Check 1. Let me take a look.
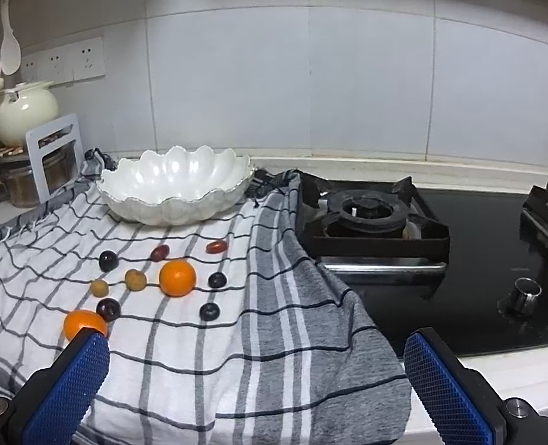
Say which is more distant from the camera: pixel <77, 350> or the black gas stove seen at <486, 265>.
the black gas stove seen at <486, 265>
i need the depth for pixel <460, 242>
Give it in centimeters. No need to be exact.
51 centimetres
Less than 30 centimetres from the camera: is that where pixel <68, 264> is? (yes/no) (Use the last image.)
no
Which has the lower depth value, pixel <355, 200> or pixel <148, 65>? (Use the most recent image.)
pixel <355, 200>
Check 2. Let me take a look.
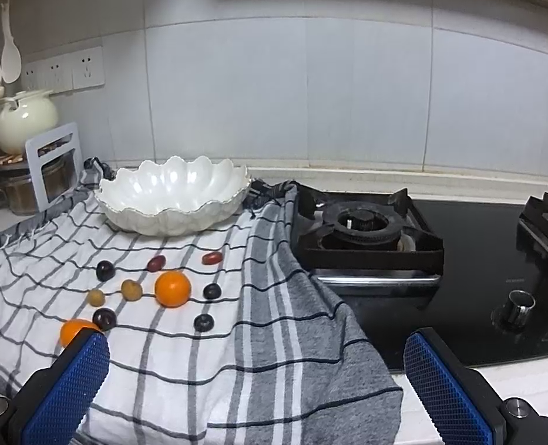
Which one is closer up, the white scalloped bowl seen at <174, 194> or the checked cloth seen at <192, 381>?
the checked cloth
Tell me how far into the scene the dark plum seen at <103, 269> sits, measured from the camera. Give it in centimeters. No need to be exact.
45 centimetres
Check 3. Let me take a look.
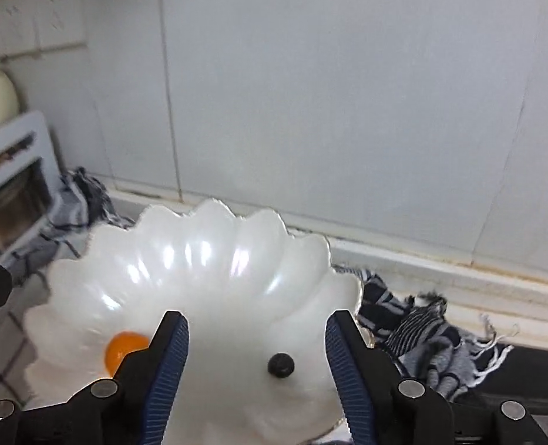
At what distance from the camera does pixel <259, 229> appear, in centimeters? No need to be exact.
37 centimetres
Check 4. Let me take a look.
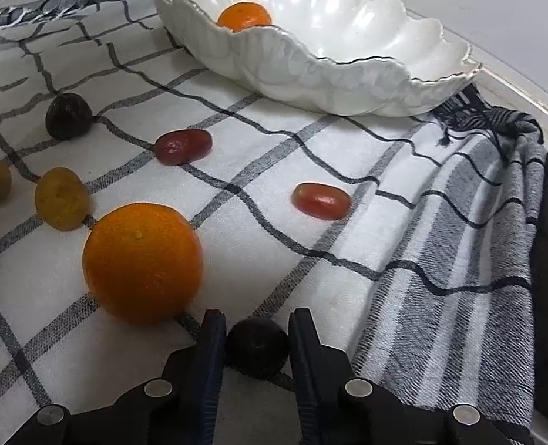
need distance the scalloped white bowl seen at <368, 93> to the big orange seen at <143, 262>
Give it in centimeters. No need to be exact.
16 centimetres
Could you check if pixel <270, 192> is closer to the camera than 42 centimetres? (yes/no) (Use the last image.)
yes
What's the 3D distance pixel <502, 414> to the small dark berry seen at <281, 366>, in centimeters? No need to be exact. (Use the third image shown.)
24 centimetres
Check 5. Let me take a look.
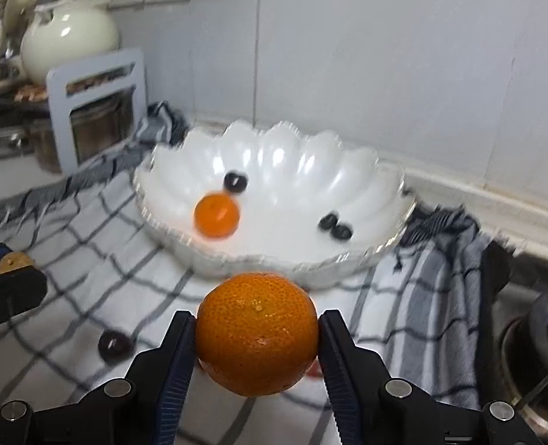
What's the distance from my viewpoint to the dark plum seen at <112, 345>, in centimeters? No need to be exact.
23 centimetres
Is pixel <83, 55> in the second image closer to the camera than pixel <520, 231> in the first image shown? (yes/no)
no
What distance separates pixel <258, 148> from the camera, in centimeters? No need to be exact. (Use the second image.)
75 centimetres
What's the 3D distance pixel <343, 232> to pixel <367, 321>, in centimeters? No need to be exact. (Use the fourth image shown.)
5 centimetres
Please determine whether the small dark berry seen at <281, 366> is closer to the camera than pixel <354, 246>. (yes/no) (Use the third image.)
yes
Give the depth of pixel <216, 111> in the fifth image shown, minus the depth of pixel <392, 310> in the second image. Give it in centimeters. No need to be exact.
13 centimetres
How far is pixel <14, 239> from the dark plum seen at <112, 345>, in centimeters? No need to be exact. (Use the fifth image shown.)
22 centimetres
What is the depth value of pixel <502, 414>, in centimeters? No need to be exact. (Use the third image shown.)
6 centimetres
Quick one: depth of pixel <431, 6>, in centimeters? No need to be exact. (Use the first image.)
58 centimetres
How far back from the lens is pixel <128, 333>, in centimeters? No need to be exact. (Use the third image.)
27 centimetres
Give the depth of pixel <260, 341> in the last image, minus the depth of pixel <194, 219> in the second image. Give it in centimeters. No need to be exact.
-43 centimetres
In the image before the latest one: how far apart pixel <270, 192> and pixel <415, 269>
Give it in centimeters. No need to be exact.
8 centimetres
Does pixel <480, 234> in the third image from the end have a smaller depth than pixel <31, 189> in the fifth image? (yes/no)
yes
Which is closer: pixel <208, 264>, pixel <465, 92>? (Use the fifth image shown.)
pixel <208, 264>
